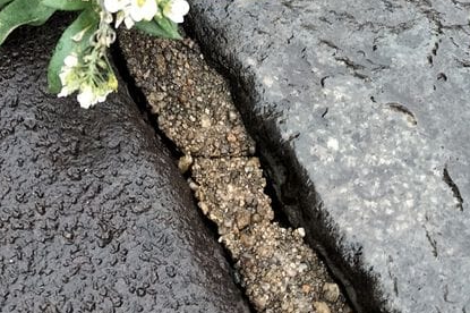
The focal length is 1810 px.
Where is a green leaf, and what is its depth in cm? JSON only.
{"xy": [70, 44], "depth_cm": 66.0}
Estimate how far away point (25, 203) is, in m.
0.672
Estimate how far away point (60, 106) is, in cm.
69.0
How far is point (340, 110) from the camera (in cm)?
67.6
